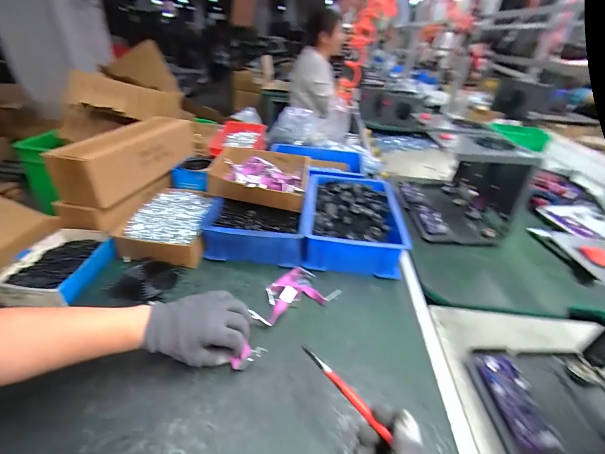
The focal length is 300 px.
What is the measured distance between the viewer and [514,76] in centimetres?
205.3

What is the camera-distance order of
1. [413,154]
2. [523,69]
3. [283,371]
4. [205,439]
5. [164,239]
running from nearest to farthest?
[205,439] < [283,371] < [164,239] < [413,154] < [523,69]

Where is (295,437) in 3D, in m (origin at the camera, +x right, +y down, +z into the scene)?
(-0.009, 0.253, 0.356)

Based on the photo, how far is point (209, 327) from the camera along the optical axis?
390 mm

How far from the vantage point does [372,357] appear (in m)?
0.454

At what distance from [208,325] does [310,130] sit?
86.6 centimetres

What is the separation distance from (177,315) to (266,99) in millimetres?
2317

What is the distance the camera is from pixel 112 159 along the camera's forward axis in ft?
2.039

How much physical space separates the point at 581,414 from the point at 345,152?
0.834m

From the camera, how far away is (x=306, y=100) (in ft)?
5.870

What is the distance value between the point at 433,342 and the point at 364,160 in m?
0.673

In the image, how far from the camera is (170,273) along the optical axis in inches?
21.44

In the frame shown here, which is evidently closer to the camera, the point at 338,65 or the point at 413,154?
the point at 413,154

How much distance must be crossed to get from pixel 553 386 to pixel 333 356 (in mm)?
317

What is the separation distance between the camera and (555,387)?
0.423 meters

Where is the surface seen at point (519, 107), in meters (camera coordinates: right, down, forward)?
(1.326, -0.732, 1.812)

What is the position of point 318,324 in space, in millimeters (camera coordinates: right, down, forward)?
(26, 164, 496)

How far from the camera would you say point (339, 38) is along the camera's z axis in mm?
1776

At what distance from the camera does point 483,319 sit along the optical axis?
53.0 cm

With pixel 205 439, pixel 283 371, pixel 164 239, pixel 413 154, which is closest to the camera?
pixel 205 439

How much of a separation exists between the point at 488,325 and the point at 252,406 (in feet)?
1.366

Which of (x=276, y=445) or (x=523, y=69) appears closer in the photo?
(x=276, y=445)

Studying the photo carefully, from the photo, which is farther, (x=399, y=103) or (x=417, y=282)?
(x=399, y=103)
